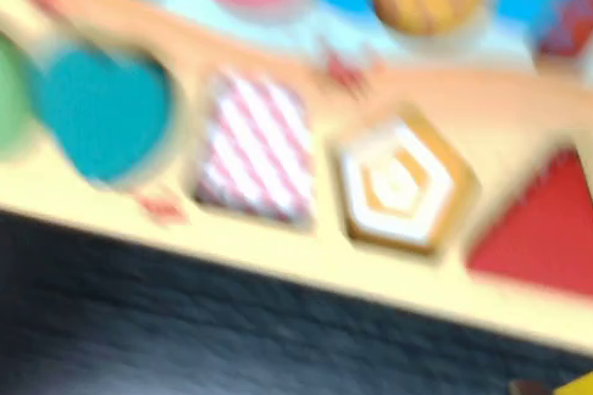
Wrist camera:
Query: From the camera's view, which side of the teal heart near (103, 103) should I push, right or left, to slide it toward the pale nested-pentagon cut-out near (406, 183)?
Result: left
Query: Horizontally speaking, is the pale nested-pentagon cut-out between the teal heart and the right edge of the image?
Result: yes
